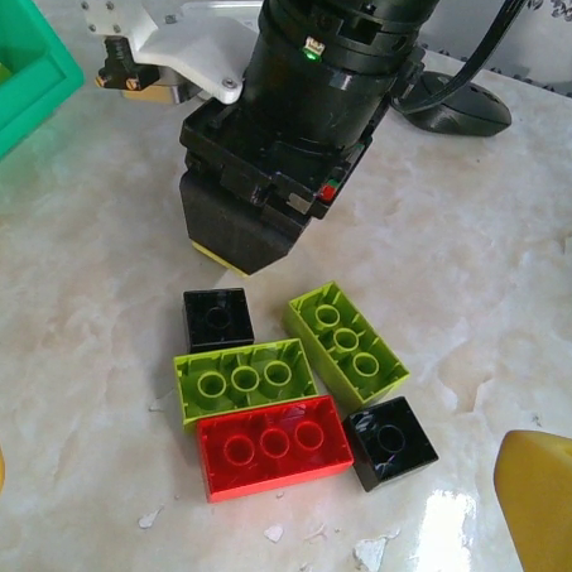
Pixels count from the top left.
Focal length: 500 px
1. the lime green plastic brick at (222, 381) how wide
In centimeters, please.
approximately 2.9 cm
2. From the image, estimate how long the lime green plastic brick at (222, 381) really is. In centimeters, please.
approximately 6.3 cm
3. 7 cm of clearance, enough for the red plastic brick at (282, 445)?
yes
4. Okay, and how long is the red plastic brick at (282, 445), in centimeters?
approximately 6.3 cm
